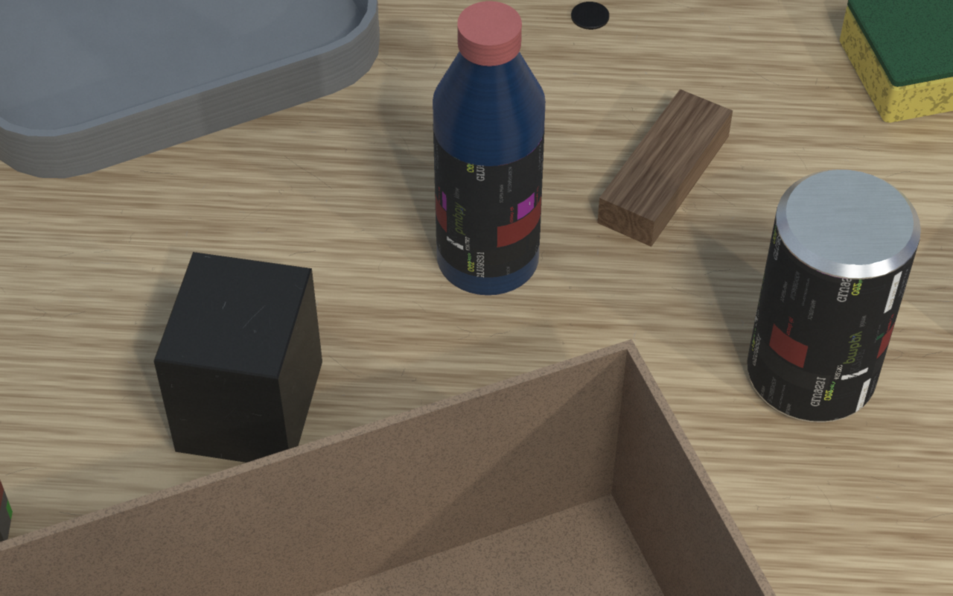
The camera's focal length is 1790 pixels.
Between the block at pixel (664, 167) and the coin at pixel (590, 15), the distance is 0.147 metres.
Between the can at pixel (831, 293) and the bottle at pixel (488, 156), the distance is 0.176 metres.
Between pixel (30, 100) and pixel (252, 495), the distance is 0.381 metres.
